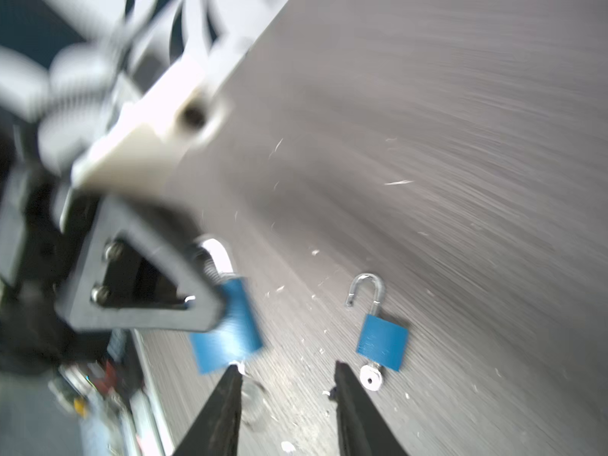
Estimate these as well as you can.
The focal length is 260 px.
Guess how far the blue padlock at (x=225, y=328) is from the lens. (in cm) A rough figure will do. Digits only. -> 12
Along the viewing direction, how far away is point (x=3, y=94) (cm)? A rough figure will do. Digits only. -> 38
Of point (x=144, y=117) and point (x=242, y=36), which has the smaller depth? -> point (x=144, y=117)
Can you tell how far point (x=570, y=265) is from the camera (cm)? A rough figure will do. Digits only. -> 21
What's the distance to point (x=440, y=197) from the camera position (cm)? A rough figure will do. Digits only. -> 27
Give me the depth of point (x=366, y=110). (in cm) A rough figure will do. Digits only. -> 35
